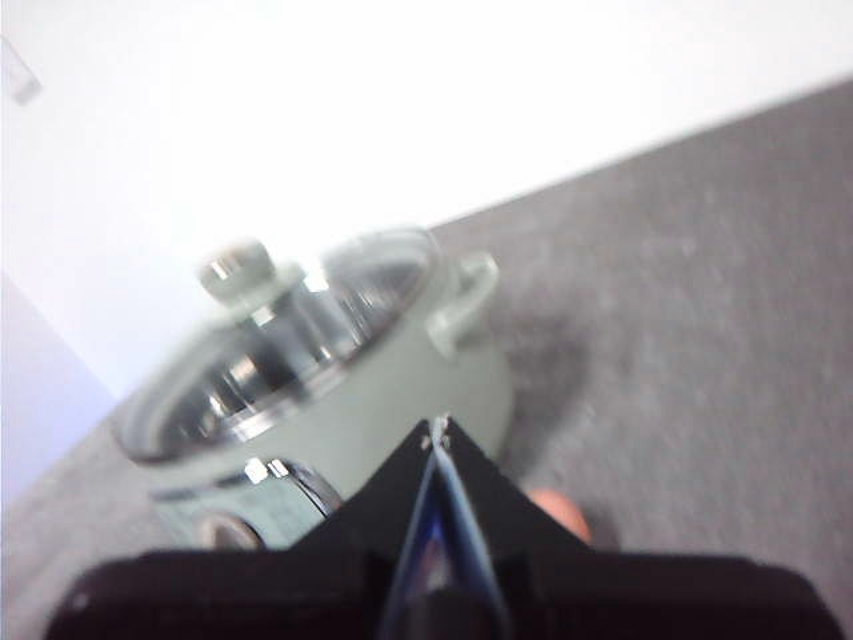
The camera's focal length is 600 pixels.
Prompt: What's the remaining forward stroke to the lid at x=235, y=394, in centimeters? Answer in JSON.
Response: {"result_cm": 31.0}

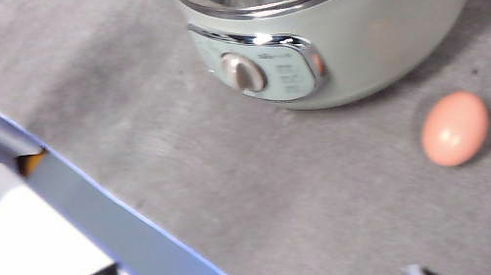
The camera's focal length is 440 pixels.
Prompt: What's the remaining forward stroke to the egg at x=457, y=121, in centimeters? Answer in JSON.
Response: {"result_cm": 20.2}

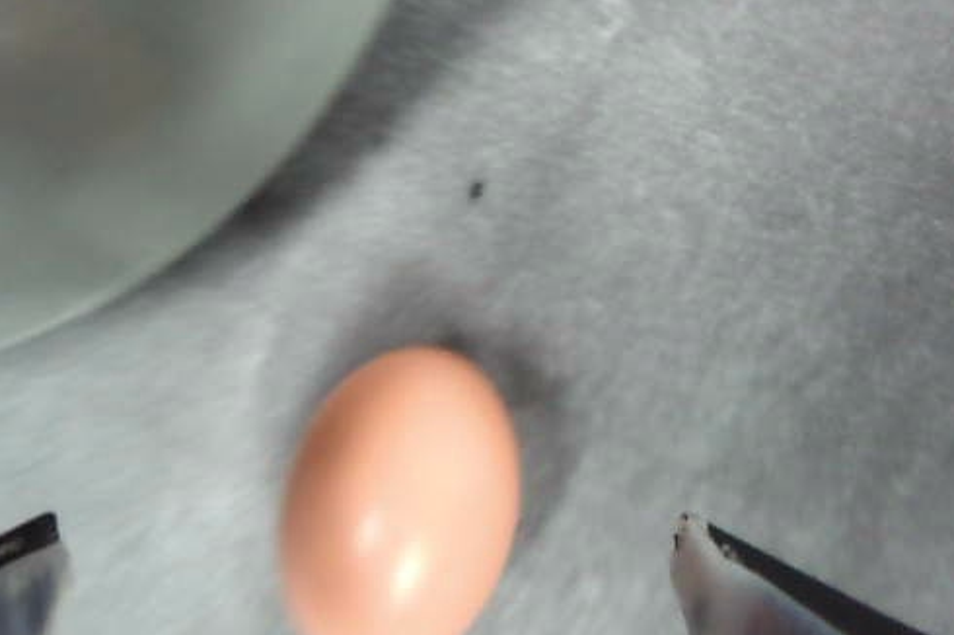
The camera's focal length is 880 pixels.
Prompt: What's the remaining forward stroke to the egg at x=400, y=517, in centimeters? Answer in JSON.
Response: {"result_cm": 1.7}

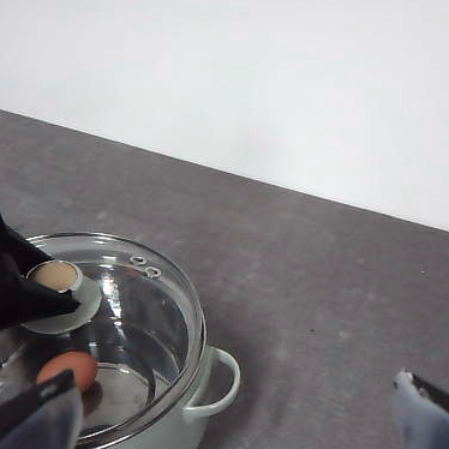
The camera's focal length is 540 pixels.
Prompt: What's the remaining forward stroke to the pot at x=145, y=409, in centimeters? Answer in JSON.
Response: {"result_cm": 25.2}

